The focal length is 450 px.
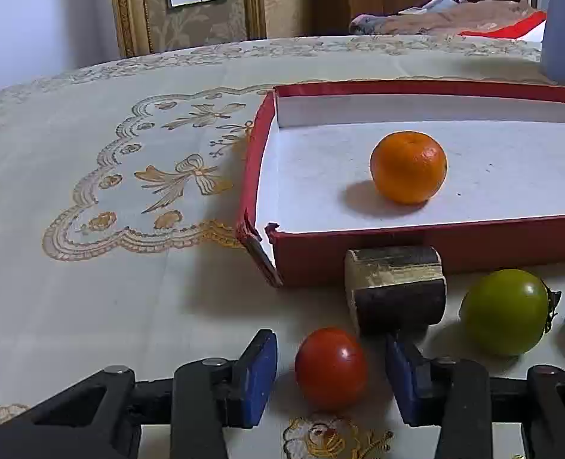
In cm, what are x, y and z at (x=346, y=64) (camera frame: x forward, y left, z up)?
(51.5, -7.5, 20.1)

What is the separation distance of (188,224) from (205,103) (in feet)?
0.703

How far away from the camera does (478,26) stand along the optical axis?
1210mm

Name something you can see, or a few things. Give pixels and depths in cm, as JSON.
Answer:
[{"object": "tablecloth", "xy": [39, 267], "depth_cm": 22.9}, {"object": "red tray", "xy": [504, 243], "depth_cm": 18.2}]

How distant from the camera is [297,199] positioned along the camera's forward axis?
25.9 cm

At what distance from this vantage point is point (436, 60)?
0.522 m

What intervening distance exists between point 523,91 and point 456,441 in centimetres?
35.1

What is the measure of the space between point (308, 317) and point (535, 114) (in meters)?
0.290

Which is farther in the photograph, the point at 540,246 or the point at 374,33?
the point at 374,33

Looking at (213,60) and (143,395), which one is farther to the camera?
(213,60)

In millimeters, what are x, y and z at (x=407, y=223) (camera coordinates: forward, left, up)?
(235, -67, 3)

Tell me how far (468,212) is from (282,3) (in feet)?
3.669

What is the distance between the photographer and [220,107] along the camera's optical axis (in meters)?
0.411

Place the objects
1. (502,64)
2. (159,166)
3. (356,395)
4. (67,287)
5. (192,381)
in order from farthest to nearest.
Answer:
1. (502,64)
2. (159,166)
3. (67,287)
4. (356,395)
5. (192,381)

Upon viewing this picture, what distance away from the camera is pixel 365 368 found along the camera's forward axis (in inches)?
5.67

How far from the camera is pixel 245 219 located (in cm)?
19.1

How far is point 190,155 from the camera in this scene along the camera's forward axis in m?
0.325

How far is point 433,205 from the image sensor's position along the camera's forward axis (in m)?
0.247
